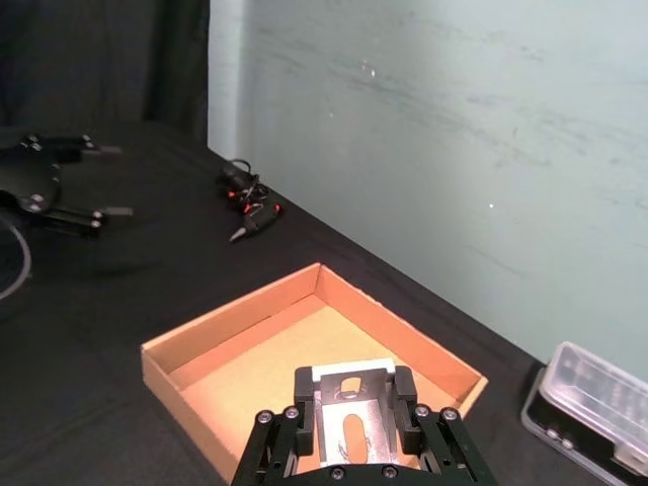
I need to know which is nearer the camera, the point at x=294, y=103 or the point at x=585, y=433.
The point at x=585, y=433
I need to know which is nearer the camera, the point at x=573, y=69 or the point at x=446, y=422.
The point at x=446, y=422
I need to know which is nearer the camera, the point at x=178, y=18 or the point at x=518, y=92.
The point at x=518, y=92
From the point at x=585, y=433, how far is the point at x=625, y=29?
~51.2 centimeters
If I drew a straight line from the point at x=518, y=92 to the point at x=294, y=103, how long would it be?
~51.7 centimeters
